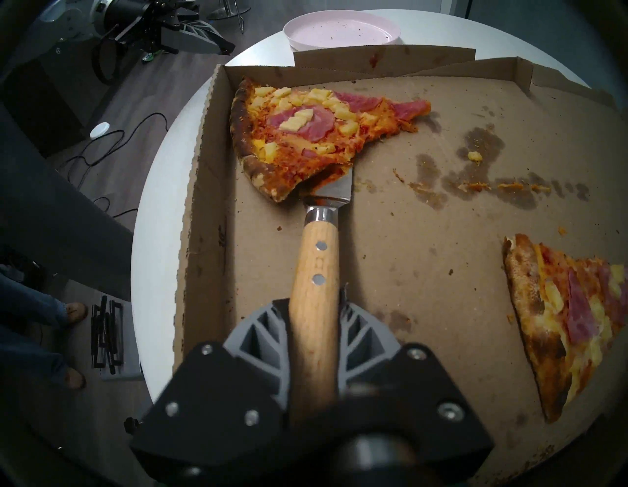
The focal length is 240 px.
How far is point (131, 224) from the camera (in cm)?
112.6
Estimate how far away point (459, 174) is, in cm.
20.3
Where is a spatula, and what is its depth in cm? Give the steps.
Position in the image: (315, 293)
Endpoints: (291, 293), (338, 297)
Size in the image = sqrt((338 - 291)**2 + (297 - 293)**2) = 47 px
Actual size ~ 2.1 cm
Distance = focal length * actual size / size in the image = 240 * 2.1 / 47 = 10.7 cm
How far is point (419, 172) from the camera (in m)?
0.207
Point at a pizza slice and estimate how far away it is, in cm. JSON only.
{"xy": [291, 134], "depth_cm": 22.6}
